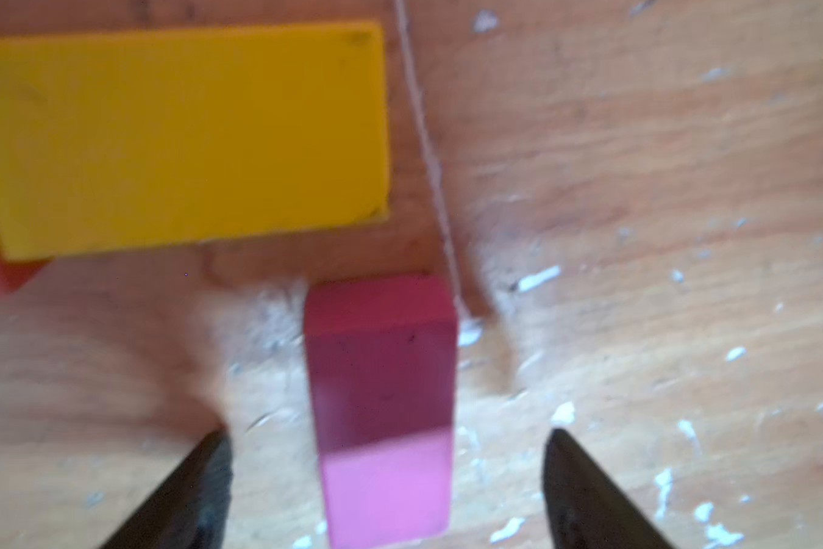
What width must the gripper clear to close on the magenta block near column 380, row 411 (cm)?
2.7
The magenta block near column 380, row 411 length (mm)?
59
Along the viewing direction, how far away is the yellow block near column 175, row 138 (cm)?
5.8
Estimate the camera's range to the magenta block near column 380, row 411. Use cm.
7.8
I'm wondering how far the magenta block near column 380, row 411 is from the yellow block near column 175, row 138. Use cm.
5.7
